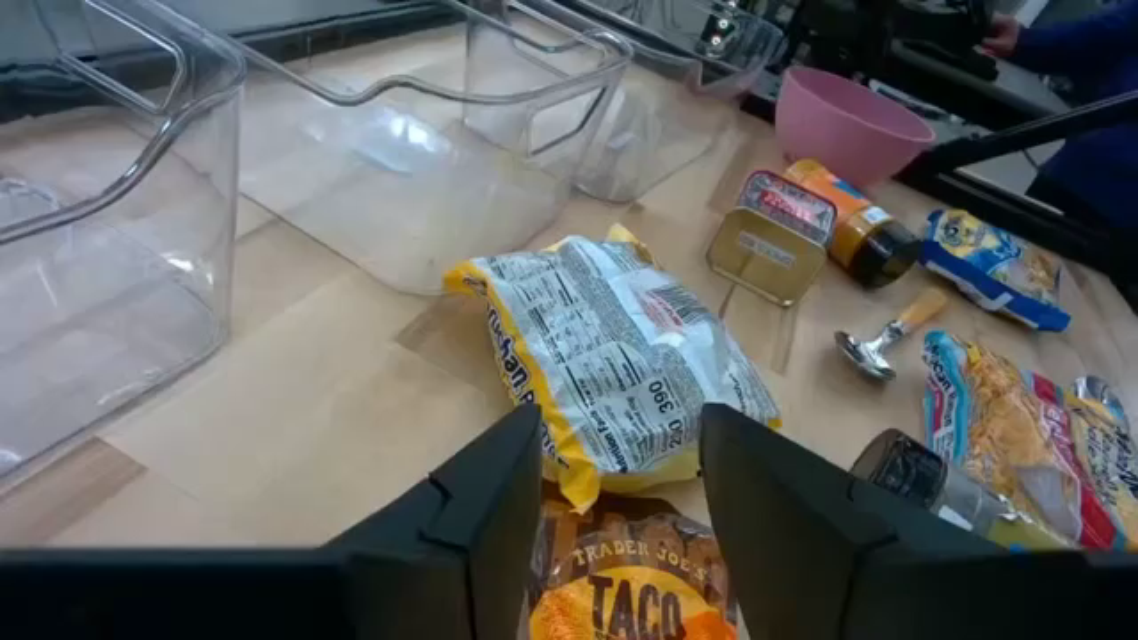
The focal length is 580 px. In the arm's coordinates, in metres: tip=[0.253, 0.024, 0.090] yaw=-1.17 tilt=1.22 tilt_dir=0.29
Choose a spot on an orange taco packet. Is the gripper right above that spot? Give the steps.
Orange taco packet: at (633, 584)
Where the gripper would land: (509, 637)
Gap right in the picture: about 0.039 m
Gap up in the picture: about 0.018 m
Picture right, in the arm's axes = (cos(yaw), sin(yaw)) = (cos(-1.17), sin(-1.17)) = (0.390, -0.921)
Picture up, in the arm's axes = (-sin(yaw), cos(yaw)) = (0.921, 0.390)
Move = gap right * picture right + gap up * picture up = 0.039 * (0.390, -0.921) + 0.018 * (0.921, 0.390) = (0.032, -0.029) m
Target = tip + move = (0.253, 0.024) + (0.032, -0.029) = (0.285, -0.005) m
Distance to move = sqrt(0.032^2 + (-0.029)^2) = 0.043 m
Lined up (within 0.02 m)? 0.043 >= 0.02, so no
